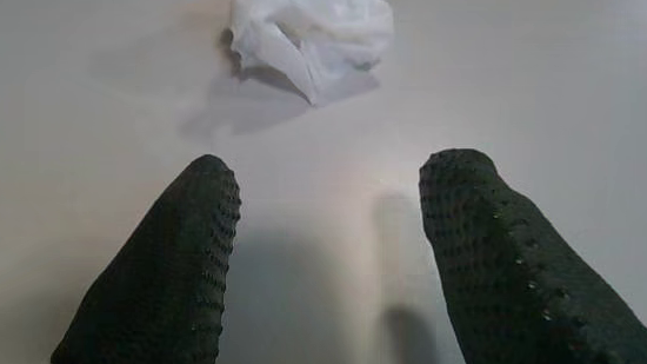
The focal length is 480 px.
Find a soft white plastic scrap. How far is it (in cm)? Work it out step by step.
Location: (311, 12)
Edges: (231, 22), (392, 22)
Size in pixels = 392 - 231 = 161 px
True size ~ 5.6 cm
Distance from the camera = focal length * true size / size in pixels = 480 * 5.6 / 161 = 16.7 cm
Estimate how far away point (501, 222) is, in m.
0.071
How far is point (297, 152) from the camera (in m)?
0.152
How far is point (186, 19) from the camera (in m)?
0.207
